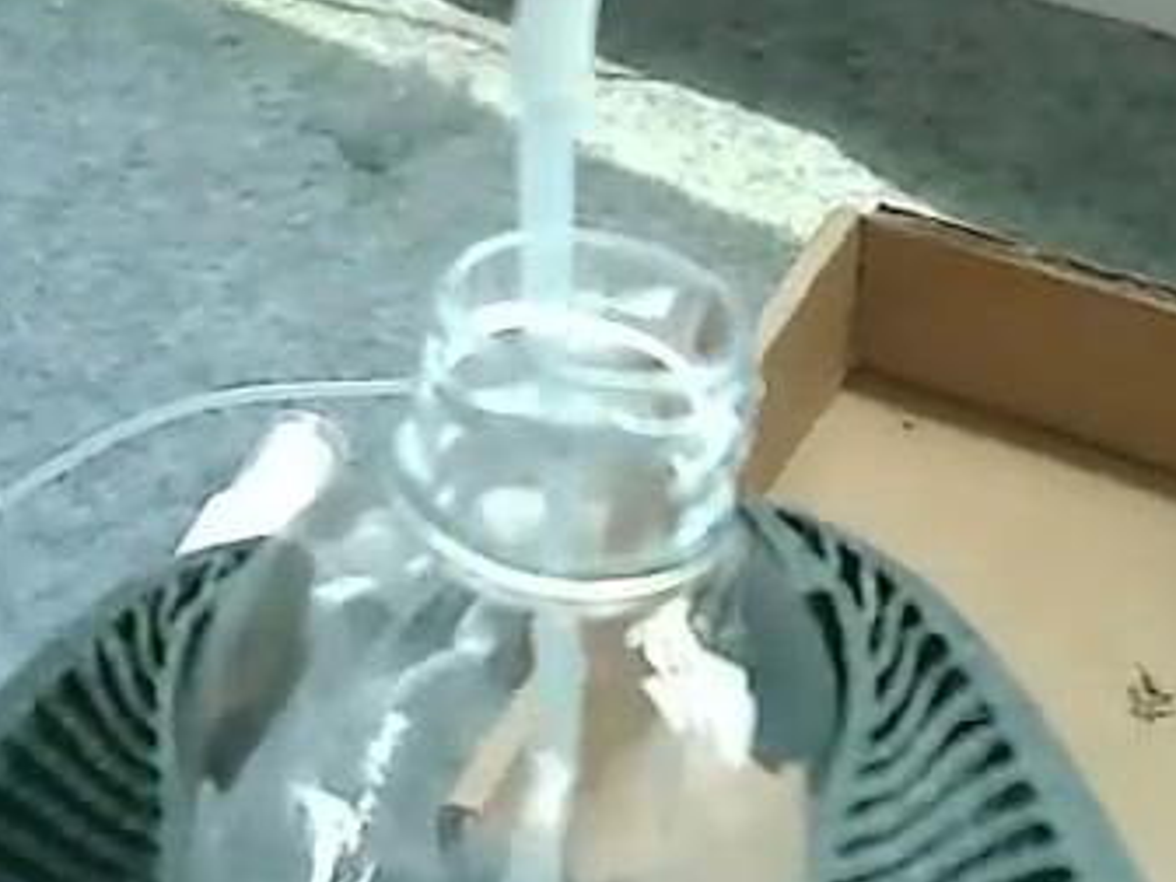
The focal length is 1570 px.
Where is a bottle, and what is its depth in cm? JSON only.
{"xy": [505, 733], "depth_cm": 9.8}
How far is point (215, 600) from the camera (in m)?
0.10
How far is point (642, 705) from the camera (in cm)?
9.9
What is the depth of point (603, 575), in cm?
9.9
